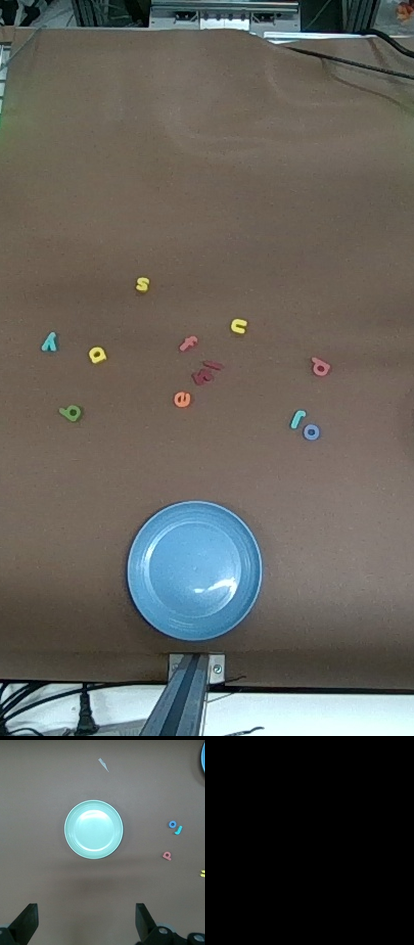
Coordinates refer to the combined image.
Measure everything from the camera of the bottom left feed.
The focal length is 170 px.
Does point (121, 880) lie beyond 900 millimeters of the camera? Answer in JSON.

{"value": false}

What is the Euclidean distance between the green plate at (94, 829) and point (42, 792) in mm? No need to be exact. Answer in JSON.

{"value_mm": 220}

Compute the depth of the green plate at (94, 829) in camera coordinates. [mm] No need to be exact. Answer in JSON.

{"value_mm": 576}

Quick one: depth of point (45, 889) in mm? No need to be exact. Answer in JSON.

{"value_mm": 603}

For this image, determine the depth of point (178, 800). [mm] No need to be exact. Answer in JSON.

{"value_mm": 573}

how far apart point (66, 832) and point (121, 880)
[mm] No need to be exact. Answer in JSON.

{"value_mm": 260}

